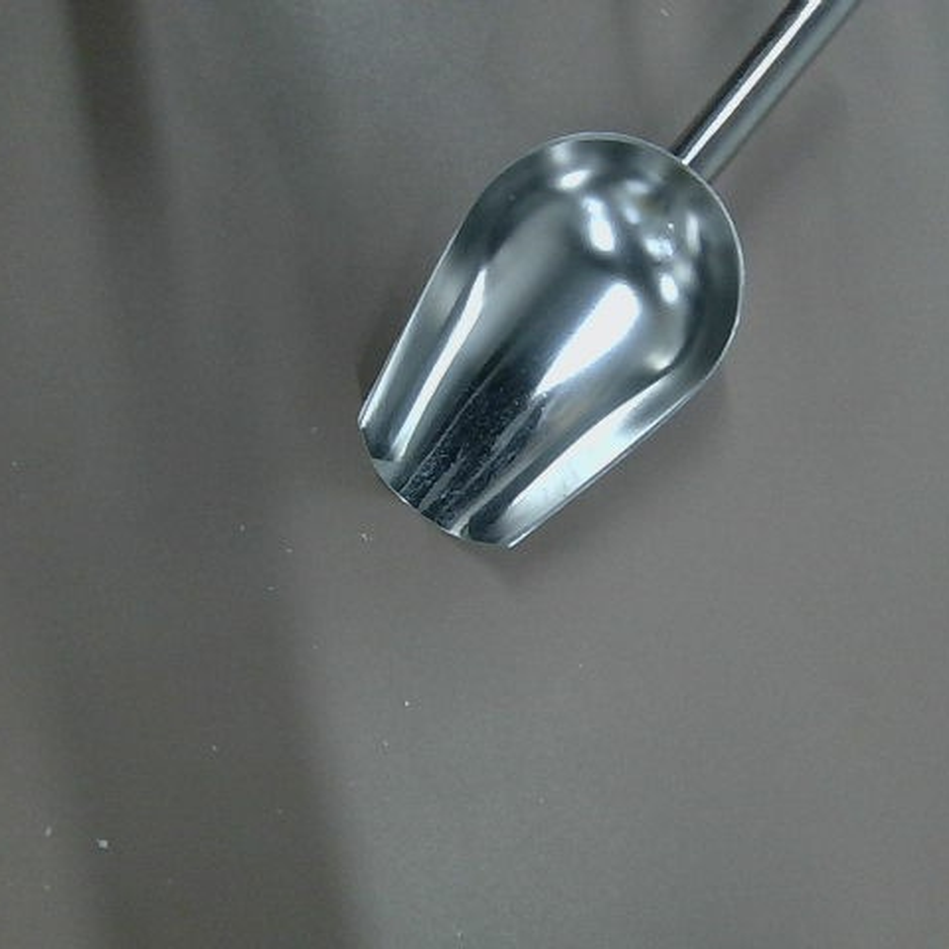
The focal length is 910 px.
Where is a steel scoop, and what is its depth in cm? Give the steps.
Location: (546, 337)
Edge pixels: (504, 172), (738, 322)
Apparent size = √((738 − 504)² + (322 − 172)²) = 278 px
Physical size ≈ 9.5 cm
Distance = focal length × physical size ÷ apparent size = 910 × 9.5 ÷ 278 = 31.1 cm
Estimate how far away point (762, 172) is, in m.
0.345
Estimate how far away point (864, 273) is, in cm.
34.8
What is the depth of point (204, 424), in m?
0.329
